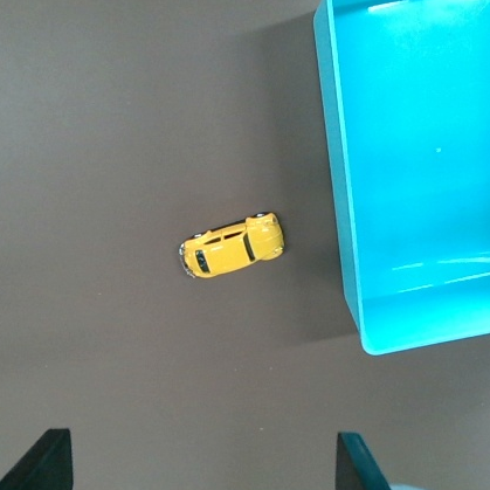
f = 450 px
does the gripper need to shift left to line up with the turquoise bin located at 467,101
No

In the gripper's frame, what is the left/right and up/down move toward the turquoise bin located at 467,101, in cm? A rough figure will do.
Right: 24 cm and up: 20 cm

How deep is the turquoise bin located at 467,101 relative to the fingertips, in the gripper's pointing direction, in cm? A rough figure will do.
30 cm

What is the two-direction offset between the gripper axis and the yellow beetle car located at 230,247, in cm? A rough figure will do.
Right: 1 cm and up: 6 cm

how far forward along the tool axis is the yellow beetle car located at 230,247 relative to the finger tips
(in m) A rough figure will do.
0.30 m

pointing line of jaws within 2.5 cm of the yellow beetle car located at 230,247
No

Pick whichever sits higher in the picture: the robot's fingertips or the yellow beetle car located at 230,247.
The yellow beetle car located at 230,247

